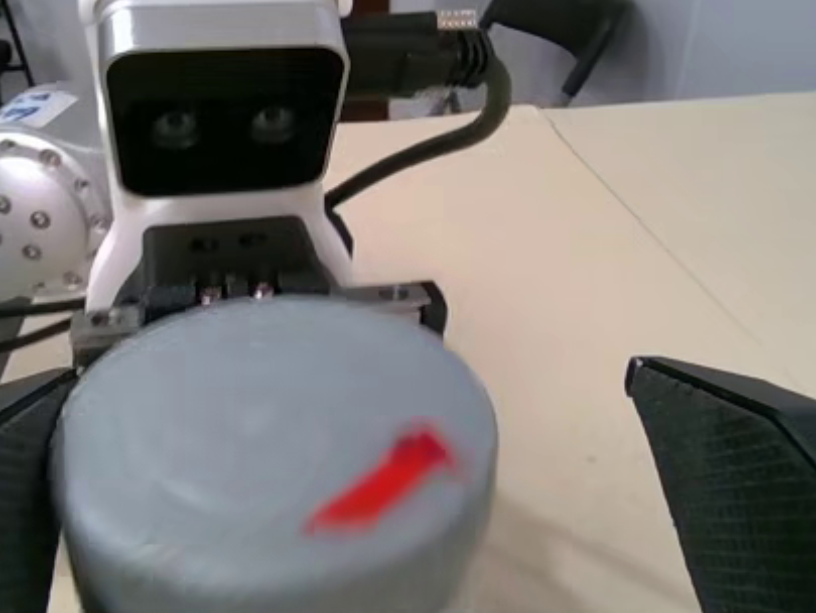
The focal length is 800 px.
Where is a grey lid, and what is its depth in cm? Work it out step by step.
Pixel: (208, 438)
Edge pixels: (55, 484), (493, 456)
Size in pixels = sqrt((493 - 55)^2 + (484 - 456)^2) = 439 px
Real size ≈ 4.5 cm
Distance = focal length * real size / size in pixels = 800 * 4.5 / 439 = 8.2 cm
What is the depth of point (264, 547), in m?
0.071
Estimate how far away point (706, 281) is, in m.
0.482
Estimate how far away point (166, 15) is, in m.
0.132
